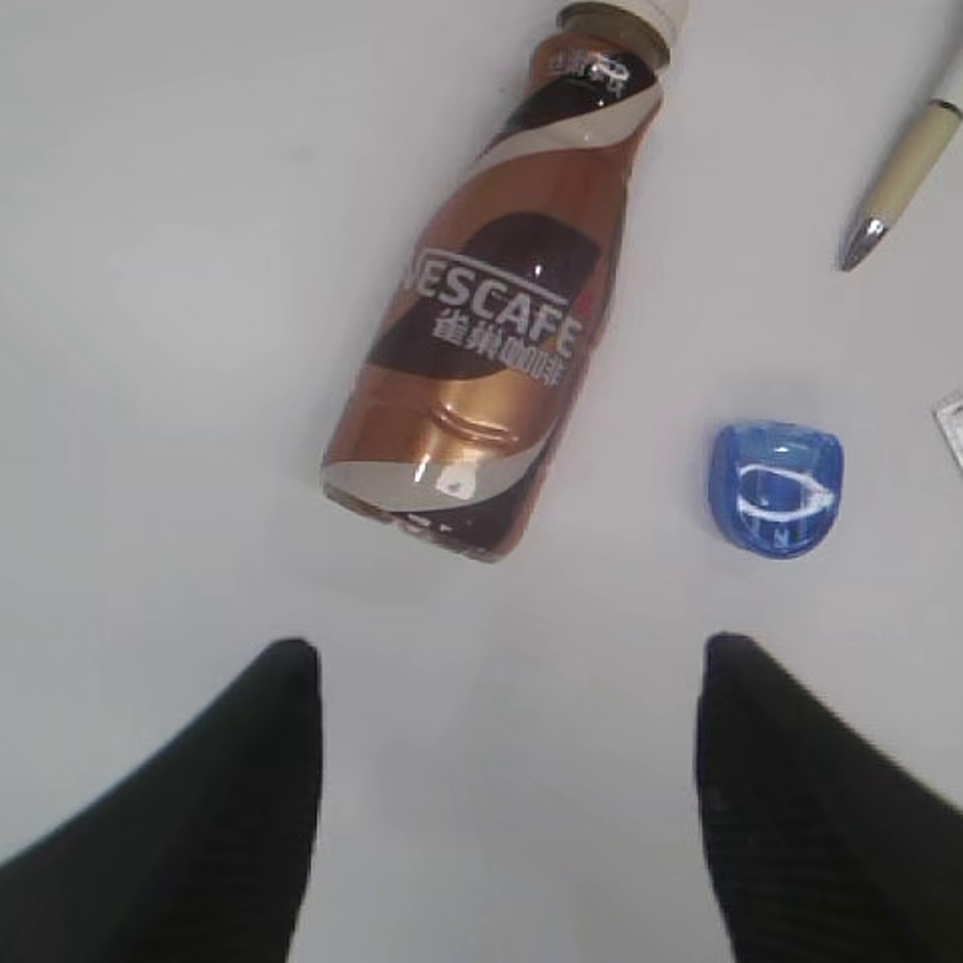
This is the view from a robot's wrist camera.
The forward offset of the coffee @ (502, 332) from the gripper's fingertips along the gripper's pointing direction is 13.6 centimeters.
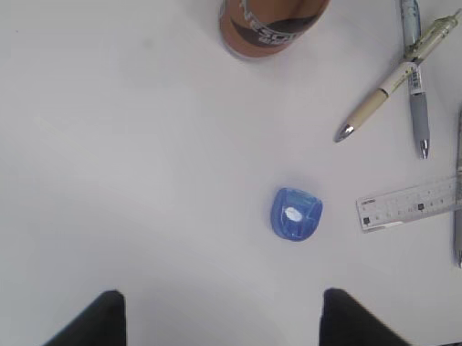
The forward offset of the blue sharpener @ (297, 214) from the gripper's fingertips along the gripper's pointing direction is 22.3 centimeters.
